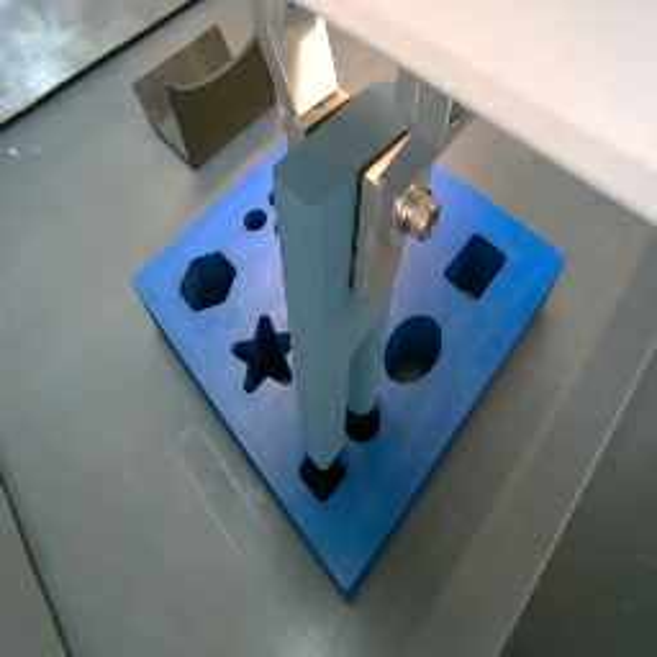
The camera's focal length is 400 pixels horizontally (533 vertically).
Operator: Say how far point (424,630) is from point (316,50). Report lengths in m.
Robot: 0.239m
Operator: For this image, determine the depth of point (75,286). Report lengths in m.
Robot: 0.372m
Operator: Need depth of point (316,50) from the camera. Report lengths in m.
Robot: 0.122m
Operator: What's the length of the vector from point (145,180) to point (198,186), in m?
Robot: 0.062m
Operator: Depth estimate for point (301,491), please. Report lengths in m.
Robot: 0.229m
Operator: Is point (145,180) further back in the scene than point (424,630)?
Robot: yes
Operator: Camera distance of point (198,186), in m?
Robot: 0.416m
